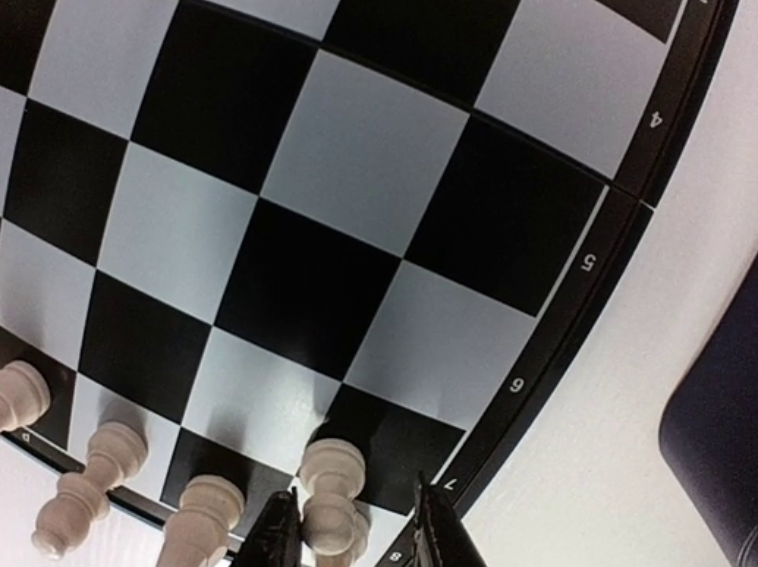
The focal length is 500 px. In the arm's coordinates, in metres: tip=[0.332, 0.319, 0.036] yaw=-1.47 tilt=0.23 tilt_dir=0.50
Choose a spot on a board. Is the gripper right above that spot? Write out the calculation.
Board: pixel (288, 175)
Going straight down, the gripper lands at: (354, 511)
Gap right in the image ~ -0.014 m
Gap up in the image ~ 0.065 m
Image right, in the arm's axes = (cos(yaw), sin(yaw)) = (cos(-1.47), sin(-1.47)) = (0.101, -0.995)
Image up, in the arm's axes = (-sin(yaw), cos(yaw)) = (0.995, 0.101)
Move = gap right * image right + gap up * image up = -0.014 * (0.101, -0.995) + 0.065 * (0.995, 0.101) = (0.063, 0.020) m
Goal = tip + move = (0.332, 0.319) + (0.063, 0.020) = (0.395, 0.339) m
Length of the move = sqrt(0.063**2 + 0.020**2) = 0.066 m
Lined up (within 0.02 m)? 0.066 >= 0.02, so no
